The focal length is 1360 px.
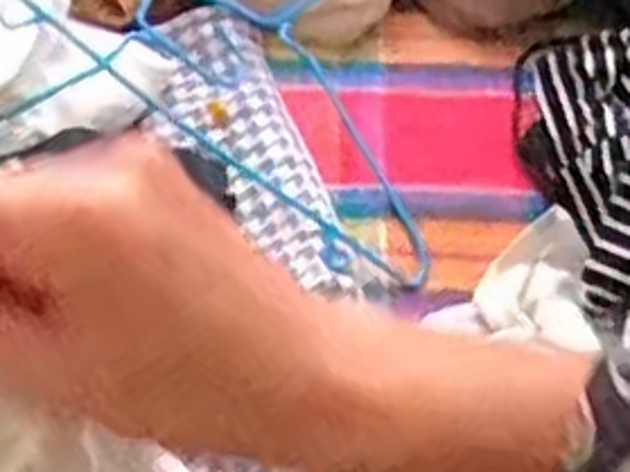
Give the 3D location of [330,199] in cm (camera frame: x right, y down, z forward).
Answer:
(1.4, -3.0, 112.1)

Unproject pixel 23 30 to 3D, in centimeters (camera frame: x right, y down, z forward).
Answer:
(-22.5, -16.1, 108.0)

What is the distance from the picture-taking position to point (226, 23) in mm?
1177

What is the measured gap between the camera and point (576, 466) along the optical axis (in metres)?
0.386

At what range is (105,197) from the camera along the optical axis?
0.345 meters

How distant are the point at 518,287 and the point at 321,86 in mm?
248

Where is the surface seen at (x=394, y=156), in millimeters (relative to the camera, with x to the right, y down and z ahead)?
(68, -67, 1147)

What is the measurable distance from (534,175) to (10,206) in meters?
0.804

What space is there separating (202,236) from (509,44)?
35.94 inches

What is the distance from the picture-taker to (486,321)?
1.066 meters

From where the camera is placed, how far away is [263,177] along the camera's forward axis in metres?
1.103

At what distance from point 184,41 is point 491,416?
83.7cm

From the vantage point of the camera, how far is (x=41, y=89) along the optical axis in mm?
1087

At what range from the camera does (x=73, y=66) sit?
43.48 inches

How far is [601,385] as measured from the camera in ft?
1.296

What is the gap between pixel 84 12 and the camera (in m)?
1.200
